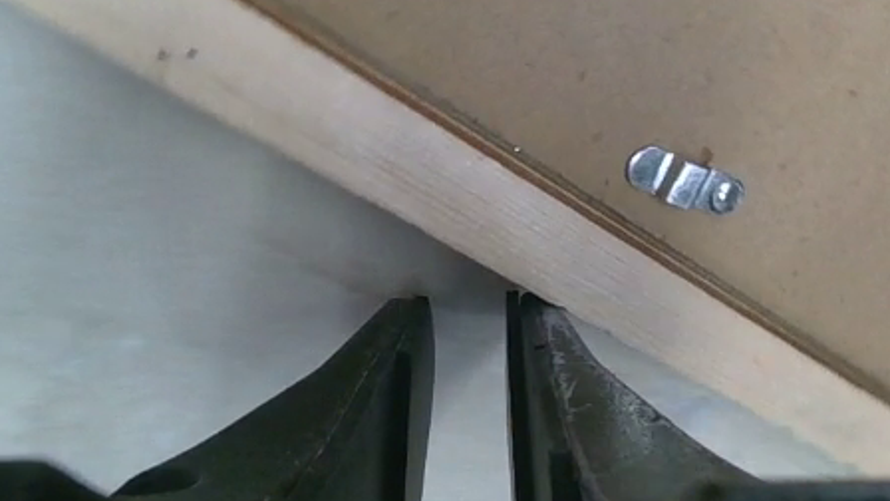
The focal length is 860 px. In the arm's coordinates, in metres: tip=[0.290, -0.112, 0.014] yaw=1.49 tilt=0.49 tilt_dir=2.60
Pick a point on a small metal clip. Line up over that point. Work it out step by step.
Small metal clip: pixel (688, 185)
Where the gripper would land: (468, 303)
Offset right in the picture ≈ 0.038 m
Offset up in the picture ≈ 0.020 m
Picture right, in the arm's axes = (cos(yaw), sin(yaw)) = (cos(1.49), sin(1.49)) = (0.081, 0.997)
Picture up, in the arm's axes = (-sin(yaw), cos(yaw)) = (-0.997, 0.081)
Move = offset right * picture right + offset up * picture up = 0.038 * (0.081, 0.997) + 0.020 * (-0.997, 0.081) = (-0.017, 0.040) m
Target = tip + move = (0.290, -0.112) + (-0.017, 0.040) = (0.273, -0.072) m
Length of the move = sqrt((-0.017)^2 + 0.040^2) = 0.043 m
Lined up to begin with (within 0.02 m)? 0.043 >= 0.02, so no
